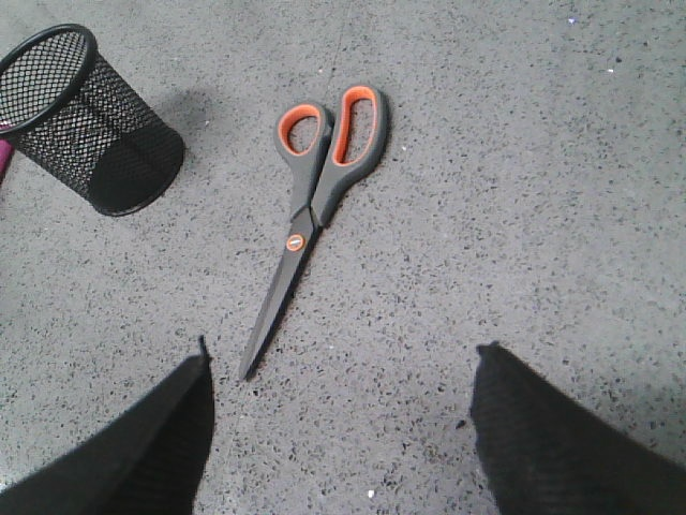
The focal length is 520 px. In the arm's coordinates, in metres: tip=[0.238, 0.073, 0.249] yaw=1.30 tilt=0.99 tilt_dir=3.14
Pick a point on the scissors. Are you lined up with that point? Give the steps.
Scissors: at (323, 172)
Going straight down, the gripper lands at: (470, 479)
Offset right in the picture ≈ -0.059 m
Offset up in the picture ≈ 0.175 m
Picture right, in the arm's axes = (cos(yaw), sin(yaw)) = (cos(1.30), sin(1.30)) = (0.267, 0.964)
Picture up, in the arm's axes = (-sin(yaw), cos(yaw)) = (-0.964, 0.267)
Move = offset right × picture right + offset up × picture up = -0.059 × (0.267, 0.964) + 0.175 × (-0.964, 0.267) = (-0.184, -0.010) m
New position = tip + move = (0.238, 0.073) + (-0.184, -0.010) = (0.054, 0.063) m
Distance to move = √((-0.184)² + (-0.010)²) = 0.184 m
Lined up (within 0.02 m)? 0.184 ≥ 0.02, so no
